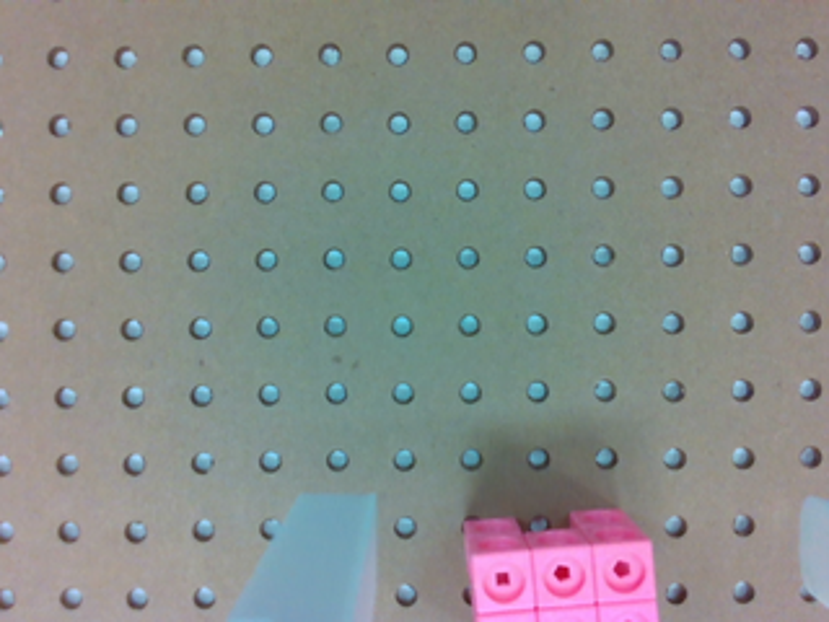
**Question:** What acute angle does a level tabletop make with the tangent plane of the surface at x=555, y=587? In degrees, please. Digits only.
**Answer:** 12

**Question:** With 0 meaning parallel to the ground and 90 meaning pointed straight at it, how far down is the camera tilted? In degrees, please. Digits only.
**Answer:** 89

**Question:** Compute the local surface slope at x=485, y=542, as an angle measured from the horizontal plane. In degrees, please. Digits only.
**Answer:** 89

